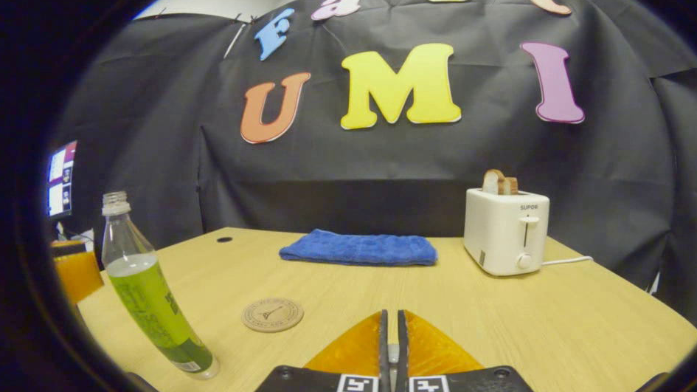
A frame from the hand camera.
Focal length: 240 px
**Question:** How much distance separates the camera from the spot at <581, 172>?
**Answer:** 387 millimeters

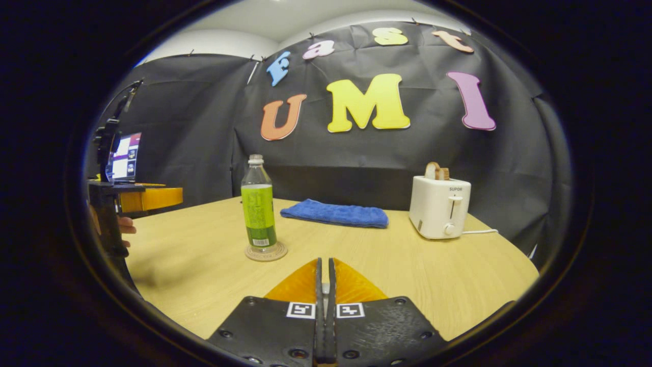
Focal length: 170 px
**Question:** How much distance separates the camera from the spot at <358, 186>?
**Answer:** 618 millimeters

